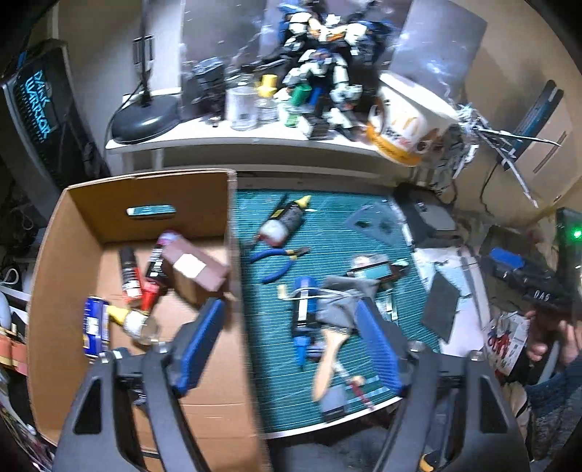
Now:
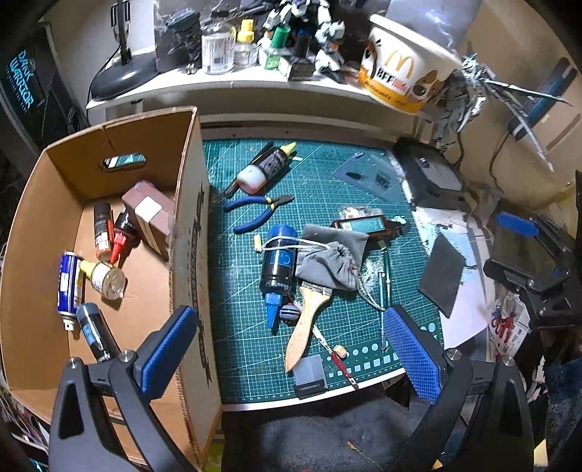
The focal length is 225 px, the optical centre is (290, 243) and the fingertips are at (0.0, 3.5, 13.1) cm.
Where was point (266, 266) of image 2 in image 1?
[294, 314]
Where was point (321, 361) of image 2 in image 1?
[342, 390]
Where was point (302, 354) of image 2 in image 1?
[326, 385]
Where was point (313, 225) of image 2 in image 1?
[332, 276]
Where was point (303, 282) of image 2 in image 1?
[326, 325]
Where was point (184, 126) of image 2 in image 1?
[219, 186]
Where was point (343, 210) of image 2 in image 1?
[355, 259]
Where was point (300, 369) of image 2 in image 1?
[325, 398]
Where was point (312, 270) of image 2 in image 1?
[334, 315]
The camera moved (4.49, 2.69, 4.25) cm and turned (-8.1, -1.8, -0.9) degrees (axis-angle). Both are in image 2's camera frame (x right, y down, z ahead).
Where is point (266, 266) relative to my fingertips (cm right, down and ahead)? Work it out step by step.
In image 1: (294, 314)
Lens distortion: small
Corrected for the turn = (294, 314) rotated by (8.1, 1.8, 0.9) degrees = (300, 280)
Shift in x = 300 - 266 = 34 px
Pixels from centre = 300 - 290 = 10 px
Depth = (focal length * move right - pixels from centre * move ahead) / shift = (225 * 4.49 - 10 * 4.25) / 34 = (1010.25 - 42.5) / 34 = 967.75 / 34 = 28.5 cm
Right of the camera = (x - centre x) * depth / focal length = (266 - 290) * 28.5 / 225 = -3.0 cm
Down from the camera = (y - centre y) * depth / focal length = (266 - 243) * 28.5 / 225 = 2.9 cm
From the fingertips = (right, down, depth) - fingertips = (-3.0, 2.9, 28.5) - (0.0, 3.5, 13.1) = (-3.0, -0.6, 15.4) cm
Between the fingers? no
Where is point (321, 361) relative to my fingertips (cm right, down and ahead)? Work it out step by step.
In image 1: (342, 390)
Lens distortion: too large to triangulate
Estimated depth ≈ 26.2 cm
Right of the camera ≈ 4.0 cm
Down from the camera ≈ 15.4 cm
From the fingertips = (right, down, depth) - fingertips = (4.0, 15.4, 26.2) - (0.0, 3.5, 13.1) = (4.0, 11.9, 13.1) cm
Between the fingers? no
